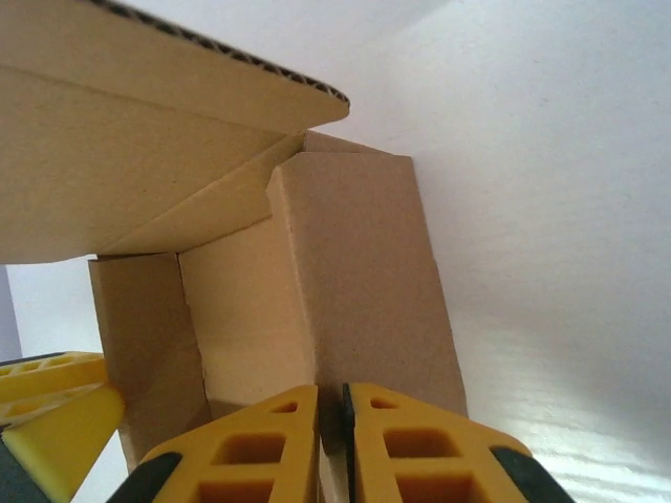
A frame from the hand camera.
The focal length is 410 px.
Operator: Forward gap along the tool axis between gripper tips and the box at (264, 266)?
[A] 10.2 centimetres
[B] 6.8 centimetres
Robot: [B] 6.8 centimetres
Operator: By how much, and which way, is the box at (264, 266) off to the side of the gripper?
[A] 2.9 centimetres left
[B] 2.9 centimetres right
Robot: [A] 2.9 centimetres left
